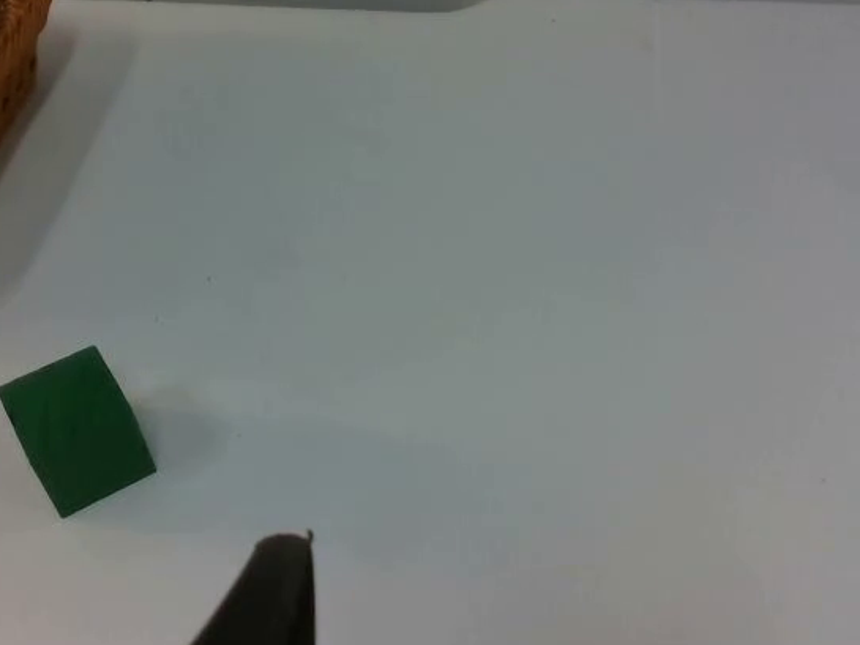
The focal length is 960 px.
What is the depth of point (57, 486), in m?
0.439
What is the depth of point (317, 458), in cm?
47.0
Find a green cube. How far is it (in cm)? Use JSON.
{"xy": [68, 410], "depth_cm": 43.5}
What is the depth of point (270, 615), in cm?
9.4
